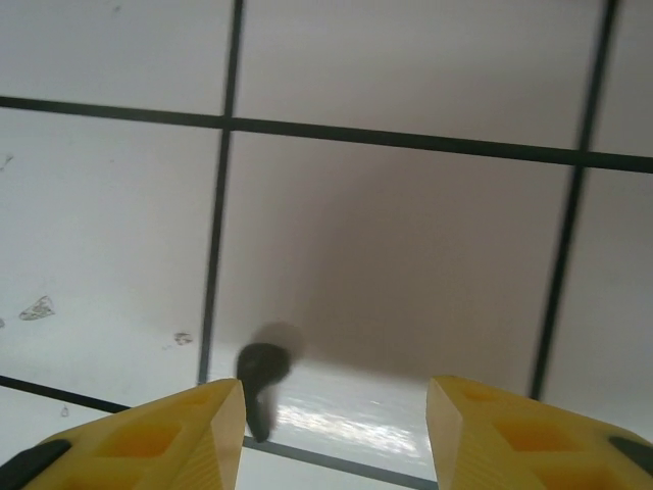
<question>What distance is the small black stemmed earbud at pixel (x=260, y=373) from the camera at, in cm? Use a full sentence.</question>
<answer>Looking through the camera, the small black stemmed earbud at pixel (x=260, y=373) is about 12.1cm away.</answer>
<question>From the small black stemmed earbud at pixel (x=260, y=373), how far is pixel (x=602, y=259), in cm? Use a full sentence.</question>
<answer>A string stretched from the small black stemmed earbud at pixel (x=260, y=373) to pixel (x=602, y=259) would measure 10.0cm.</answer>
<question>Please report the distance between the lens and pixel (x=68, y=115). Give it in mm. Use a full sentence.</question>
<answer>In this image, the depth of pixel (x=68, y=115) is roughly 132mm.</answer>
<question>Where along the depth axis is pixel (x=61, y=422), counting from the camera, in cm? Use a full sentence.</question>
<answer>The depth of pixel (x=61, y=422) is 14.4cm.</answer>
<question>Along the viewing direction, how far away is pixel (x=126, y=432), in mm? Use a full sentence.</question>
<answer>Seen from the camera, pixel (x=126, y=432) lies at a depth of 69mm.</answer>
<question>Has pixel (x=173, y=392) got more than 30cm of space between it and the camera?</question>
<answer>no</answer>
